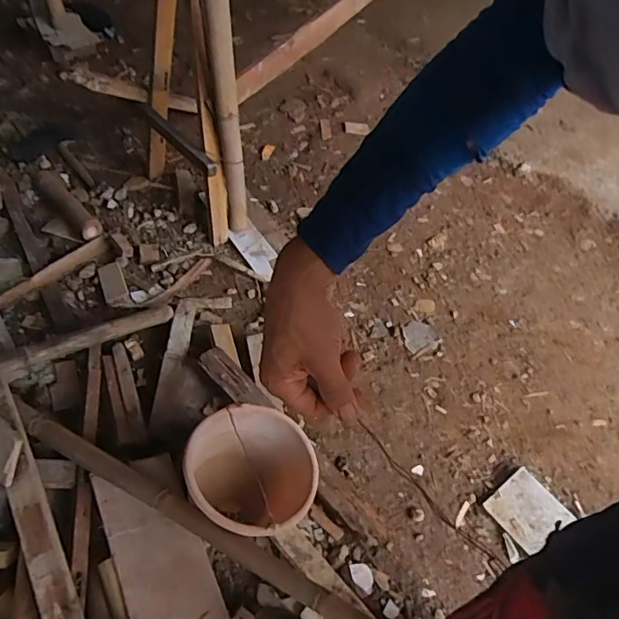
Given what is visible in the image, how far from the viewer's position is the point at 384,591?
109.6 cm

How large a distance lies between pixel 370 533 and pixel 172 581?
17.11 inches

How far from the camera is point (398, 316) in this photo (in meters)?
1.546

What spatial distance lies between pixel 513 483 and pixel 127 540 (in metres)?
0.882

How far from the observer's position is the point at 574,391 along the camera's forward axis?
1413mm

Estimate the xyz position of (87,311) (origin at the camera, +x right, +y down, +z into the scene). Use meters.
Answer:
(-0.656, 0.006, 1.521)

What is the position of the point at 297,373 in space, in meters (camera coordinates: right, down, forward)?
(-0.010, 0.051, 0.409)

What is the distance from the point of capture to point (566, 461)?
1.293m

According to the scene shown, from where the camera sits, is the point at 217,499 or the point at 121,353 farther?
the point at 121,353

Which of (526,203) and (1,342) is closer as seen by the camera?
(1,342)

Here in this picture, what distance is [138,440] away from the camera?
4.070 ft

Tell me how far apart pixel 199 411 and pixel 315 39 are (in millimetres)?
1080

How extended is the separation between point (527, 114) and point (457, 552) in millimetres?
1053

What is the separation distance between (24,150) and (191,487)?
1725 mm

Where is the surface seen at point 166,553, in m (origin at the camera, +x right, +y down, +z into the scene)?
(-0.284, 0.486, 1.007)

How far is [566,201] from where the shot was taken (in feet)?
5.992

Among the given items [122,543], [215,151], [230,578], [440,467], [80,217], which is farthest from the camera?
[80,217]

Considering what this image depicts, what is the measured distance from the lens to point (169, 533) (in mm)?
1031

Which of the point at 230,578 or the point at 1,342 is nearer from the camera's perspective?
the point at 230,578

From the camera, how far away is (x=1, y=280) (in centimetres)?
158.8

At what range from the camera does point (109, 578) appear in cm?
95.8

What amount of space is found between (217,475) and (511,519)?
69.0 centimetres

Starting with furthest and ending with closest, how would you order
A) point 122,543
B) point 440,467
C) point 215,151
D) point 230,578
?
point 215,151, point 440,467, point 230,578, point 122,543
